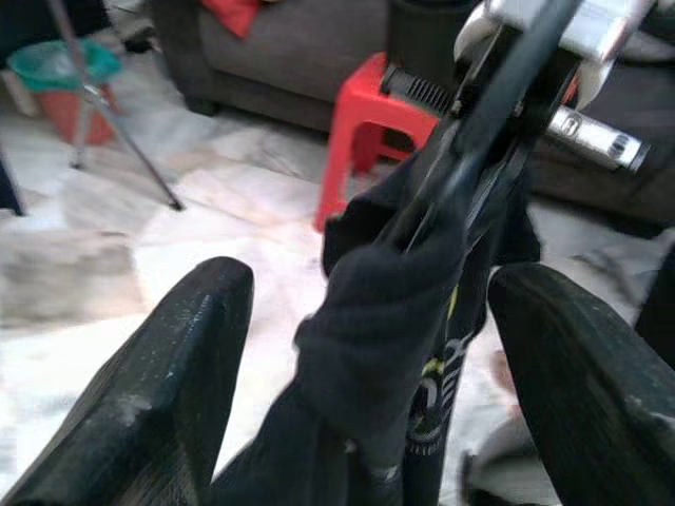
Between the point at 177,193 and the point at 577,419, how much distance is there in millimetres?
1349

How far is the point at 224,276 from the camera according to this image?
0.280ft

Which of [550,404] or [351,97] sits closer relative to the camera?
[550,404]

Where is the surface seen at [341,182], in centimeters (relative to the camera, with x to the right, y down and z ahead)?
(-0.2, -19.0, 115.5)

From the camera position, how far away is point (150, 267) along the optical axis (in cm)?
109.7

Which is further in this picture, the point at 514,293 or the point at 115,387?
the point at 514,293

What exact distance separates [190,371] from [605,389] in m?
0.060

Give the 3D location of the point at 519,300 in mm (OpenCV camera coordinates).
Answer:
(37, 10, 88)

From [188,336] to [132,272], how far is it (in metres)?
1.138

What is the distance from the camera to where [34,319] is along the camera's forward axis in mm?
990

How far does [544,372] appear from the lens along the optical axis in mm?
77

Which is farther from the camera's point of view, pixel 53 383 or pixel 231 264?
pixel 53 383

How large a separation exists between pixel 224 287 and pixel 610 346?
6.6 cm

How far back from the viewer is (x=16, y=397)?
0.900m

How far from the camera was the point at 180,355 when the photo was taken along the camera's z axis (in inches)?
2.44

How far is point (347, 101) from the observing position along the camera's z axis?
1.041 meters

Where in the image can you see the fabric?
(391, 307)

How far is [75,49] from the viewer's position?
3.281 feet
